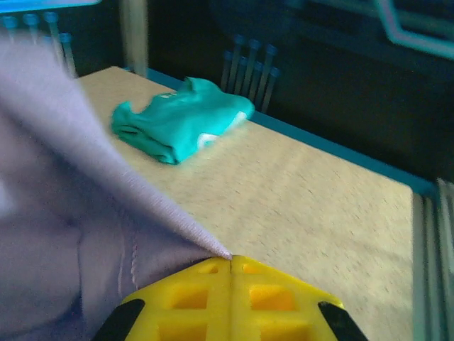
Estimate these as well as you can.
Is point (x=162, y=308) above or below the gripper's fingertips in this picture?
below
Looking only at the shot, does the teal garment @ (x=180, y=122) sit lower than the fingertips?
no
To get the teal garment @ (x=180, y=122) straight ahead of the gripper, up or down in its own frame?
down
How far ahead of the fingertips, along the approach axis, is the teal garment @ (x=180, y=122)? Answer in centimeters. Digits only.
35.0
